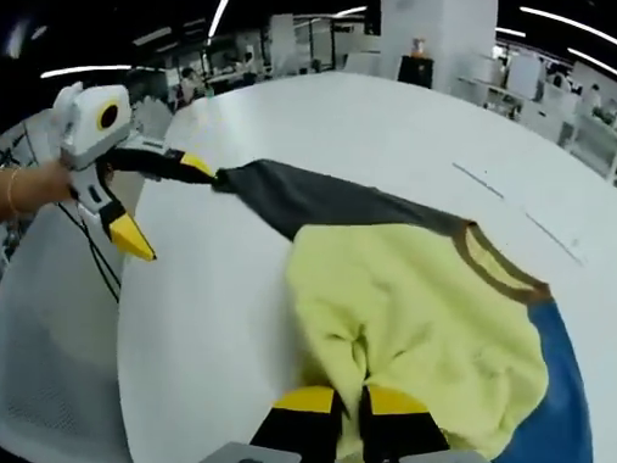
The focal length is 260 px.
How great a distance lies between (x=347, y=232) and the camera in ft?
0.958

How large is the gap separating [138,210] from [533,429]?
0.656 m

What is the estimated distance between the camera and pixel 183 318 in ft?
0.779

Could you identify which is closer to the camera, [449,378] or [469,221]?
[449,378]

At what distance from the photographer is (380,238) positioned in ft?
0.913

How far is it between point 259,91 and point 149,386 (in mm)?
1378

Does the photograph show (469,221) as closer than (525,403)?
No

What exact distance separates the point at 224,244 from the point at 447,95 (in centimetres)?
114.1

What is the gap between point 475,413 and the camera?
0.117 meters

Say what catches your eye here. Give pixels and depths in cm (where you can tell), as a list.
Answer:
- white table [222,318]: 23.2 cm
- white mesh chair [45,355]

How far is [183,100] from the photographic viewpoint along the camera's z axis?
403.8 centimetres

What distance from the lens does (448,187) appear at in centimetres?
35.5

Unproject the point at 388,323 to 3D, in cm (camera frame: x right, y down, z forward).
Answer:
(6.5, 7.5, 19.5)

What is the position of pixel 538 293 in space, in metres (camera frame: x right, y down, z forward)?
(0.246, 0.058, 0.190)

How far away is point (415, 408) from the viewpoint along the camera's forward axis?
0.073 meters

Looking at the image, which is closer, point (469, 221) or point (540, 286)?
point (540, 286)

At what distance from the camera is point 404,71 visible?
215.1 cm

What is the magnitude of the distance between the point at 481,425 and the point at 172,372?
0.261 meters
